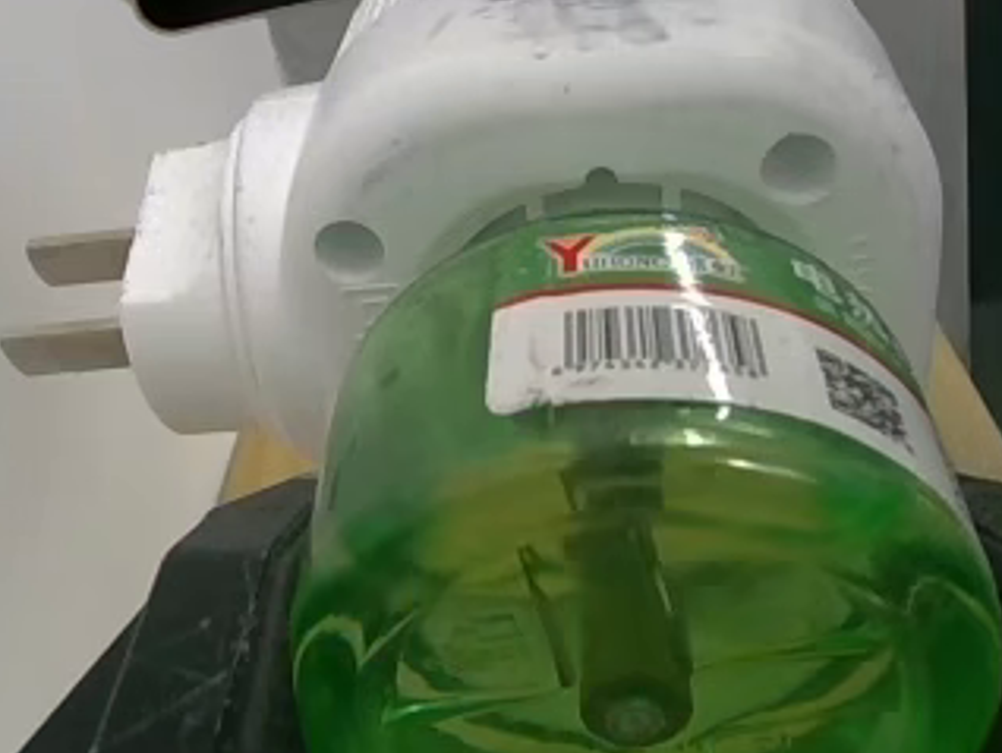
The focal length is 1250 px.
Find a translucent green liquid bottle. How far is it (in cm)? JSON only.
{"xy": [650, 631], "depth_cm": 7.1}
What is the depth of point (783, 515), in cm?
6.5
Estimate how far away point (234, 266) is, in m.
0.116
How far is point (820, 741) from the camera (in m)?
0.075
